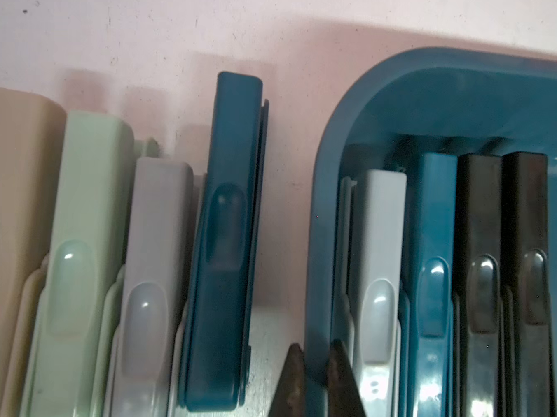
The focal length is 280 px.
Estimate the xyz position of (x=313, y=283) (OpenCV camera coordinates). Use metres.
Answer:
(0.012, 0.023, 0.090)

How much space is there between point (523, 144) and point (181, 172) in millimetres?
185

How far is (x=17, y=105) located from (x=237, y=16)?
0.362 ft

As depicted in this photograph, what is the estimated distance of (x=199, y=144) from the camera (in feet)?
0.50

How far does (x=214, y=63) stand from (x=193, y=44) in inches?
0.57

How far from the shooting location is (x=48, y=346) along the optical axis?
0.365 feet

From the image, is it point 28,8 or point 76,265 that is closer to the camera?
point 76,265

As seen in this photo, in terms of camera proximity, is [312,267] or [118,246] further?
[118,246]

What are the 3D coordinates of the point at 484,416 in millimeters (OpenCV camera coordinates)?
(102, 97, 127)

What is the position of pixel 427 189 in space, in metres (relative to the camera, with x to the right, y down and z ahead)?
(0.076, -0.009, 0.132)

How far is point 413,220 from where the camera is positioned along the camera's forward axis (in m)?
0.13

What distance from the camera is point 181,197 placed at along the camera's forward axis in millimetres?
119

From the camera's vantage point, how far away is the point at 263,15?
16.2 cm

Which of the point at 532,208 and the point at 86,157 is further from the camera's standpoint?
the point at 532,208

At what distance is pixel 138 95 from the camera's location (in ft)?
0.50

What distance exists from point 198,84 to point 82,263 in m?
0.10

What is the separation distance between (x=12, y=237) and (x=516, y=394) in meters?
0.23

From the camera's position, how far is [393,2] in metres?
0.17

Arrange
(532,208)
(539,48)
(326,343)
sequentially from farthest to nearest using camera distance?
(539,48) > (532,208) > (326,343)

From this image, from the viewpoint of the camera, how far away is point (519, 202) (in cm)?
13.5

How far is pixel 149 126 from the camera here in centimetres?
15.2

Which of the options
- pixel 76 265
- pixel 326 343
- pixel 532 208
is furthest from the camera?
pixel 532 208

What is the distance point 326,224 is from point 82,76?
0.480 ft
